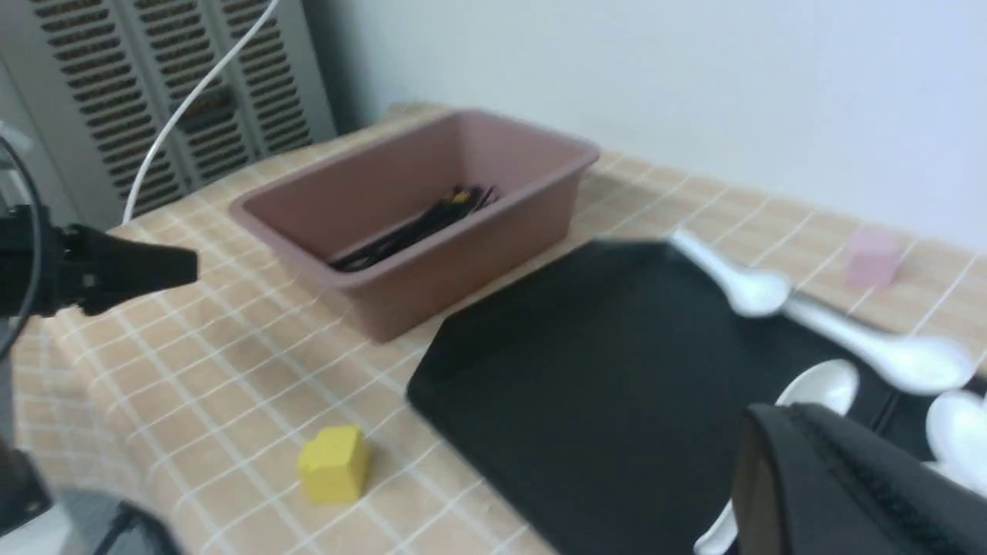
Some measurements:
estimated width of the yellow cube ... 0.051 m
